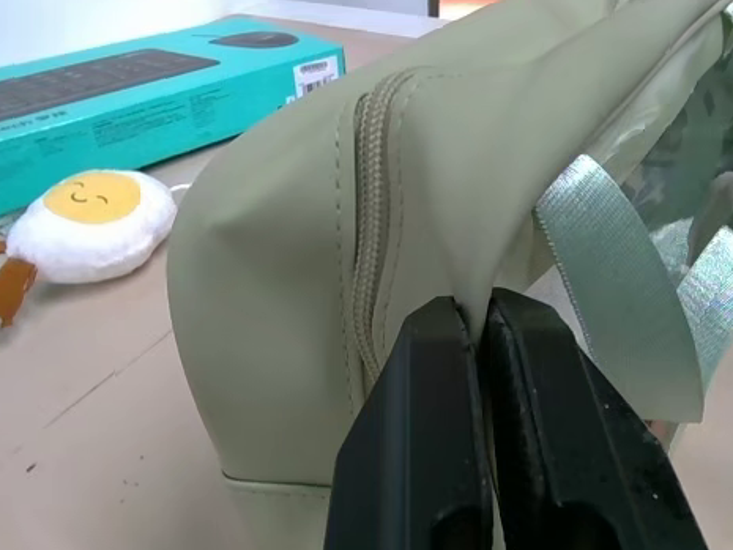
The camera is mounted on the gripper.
Input: Would you say pixel column 593, row 241 lies more than 6.8 cm from where the camera is?
A: No B: Yes
Output: B: Yes
Input: Which is closest to the camera between pixel column 404, row 290 and pixel column 90, row 328?
A: pixel column 404, row 290 B: pixel column 90, row 328
Output: A: pixel column 404, row 290
Input: What's the camera-distance offset of pixel column 60, row 169 beyond pixel column 585, row 122?
A: 99 cm B: 45 cm C: 30 cm D: 67 cm
Output: C: 30 cm
Input: Depth to pixel column 341, row 54, please.
A: 54 cm B: 151 cm C: 91 cm
Output: A: 54 cm
Input: Distance between pixel column 341, row 54 and pixel column 60, row 169 please
A: 25 cm B: 50 cm
Output: A: 25 cm
Input: Say the depth of pixel column 468, row 101.
A: 12 cm B: 8 cm
Output: A: 12 cm
